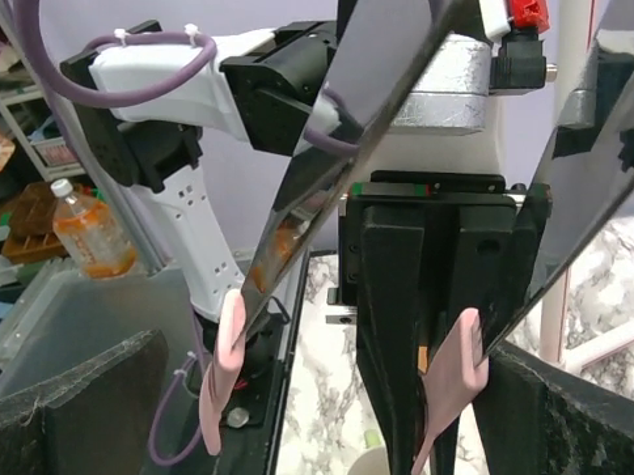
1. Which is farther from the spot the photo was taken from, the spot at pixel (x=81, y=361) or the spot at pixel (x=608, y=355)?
the spot at pixel (x=81, y=361)
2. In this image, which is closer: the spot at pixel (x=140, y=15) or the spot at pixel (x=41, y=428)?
the spot at pixel (x=41, y=428)
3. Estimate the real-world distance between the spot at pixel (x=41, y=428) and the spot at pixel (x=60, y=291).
40.9 in
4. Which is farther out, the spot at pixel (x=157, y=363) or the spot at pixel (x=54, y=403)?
the spot at pixel (x=157, y=363)
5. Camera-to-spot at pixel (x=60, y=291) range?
40.0 in
